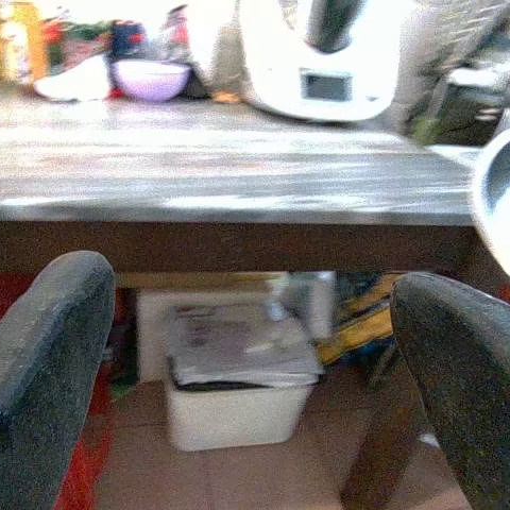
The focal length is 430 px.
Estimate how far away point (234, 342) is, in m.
0.917
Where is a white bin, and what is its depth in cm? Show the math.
Position in the image: (226, 419)
Endpoints: (168, 413), (298, 420)
Apparent span = √((298 - 168)² + (420 - 413)²) = 130 px
True span ≈ 29.6 cm
Depth = focal length × true span / apparent span = 430 × 29.6 / 130 = 97.9 cm
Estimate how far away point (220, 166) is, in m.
0.522
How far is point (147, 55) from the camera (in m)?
0.902
